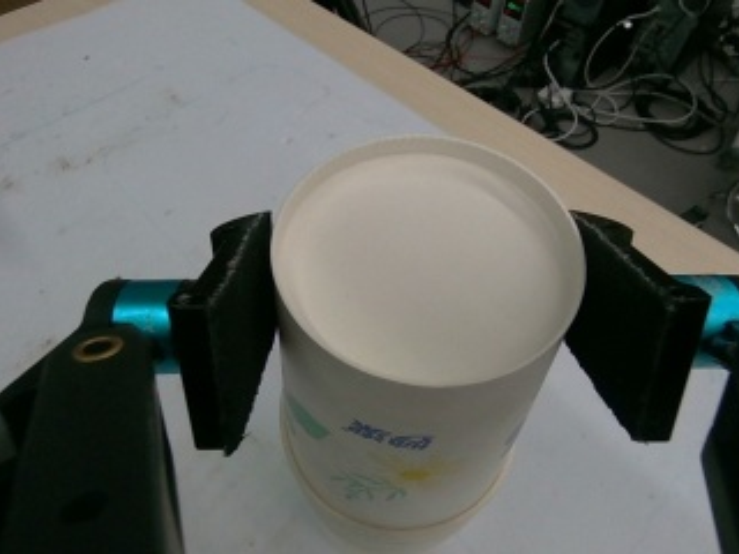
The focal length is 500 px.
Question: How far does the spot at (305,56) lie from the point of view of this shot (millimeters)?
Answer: 439 mm

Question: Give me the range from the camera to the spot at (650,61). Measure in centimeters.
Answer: 142.2 cm

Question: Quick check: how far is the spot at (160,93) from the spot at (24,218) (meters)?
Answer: 0.146 m

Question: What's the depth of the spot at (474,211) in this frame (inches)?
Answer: 3.9 in

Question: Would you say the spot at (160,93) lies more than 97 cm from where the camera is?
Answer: no

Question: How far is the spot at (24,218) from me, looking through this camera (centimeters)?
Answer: 33.2 cm

